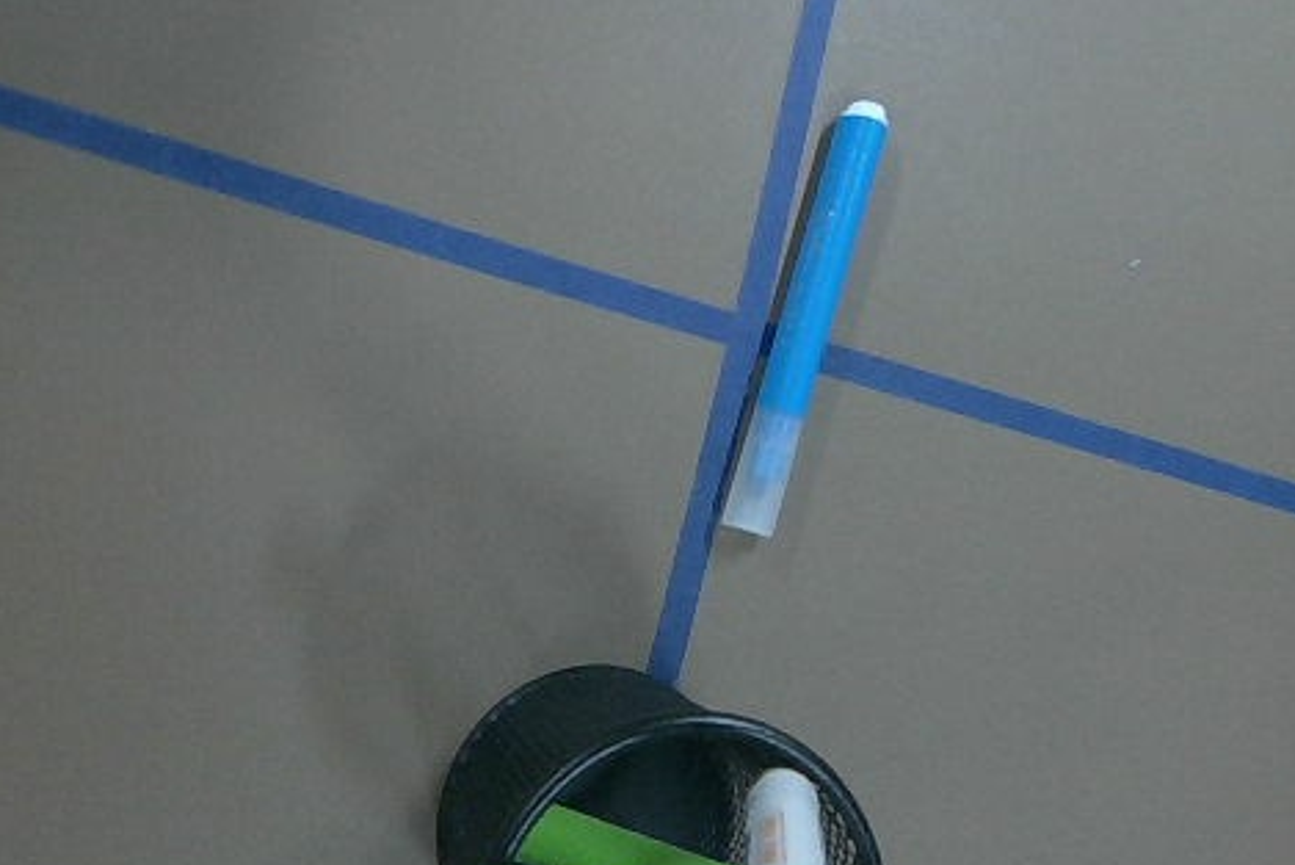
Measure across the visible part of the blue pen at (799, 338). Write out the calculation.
Real span ≈ 13.2 cm
Edges: (745, 528), (867, 103)
Span in the image = √((867 - 745)² + (528 - 103)²) = 442 px
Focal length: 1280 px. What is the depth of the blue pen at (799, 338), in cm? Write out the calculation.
Distance from the camera = focal length × real span / span in the image = 1280 × 13.2 / 442 = 38.2 cm
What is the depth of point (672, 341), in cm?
37.4
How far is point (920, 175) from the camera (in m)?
0.40
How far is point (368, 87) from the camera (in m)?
0.36
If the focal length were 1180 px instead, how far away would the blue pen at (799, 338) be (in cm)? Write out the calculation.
Distance from the camera = focal length × real span / span in the image = 1180 × 13.2 / 442 = 35.2 cm
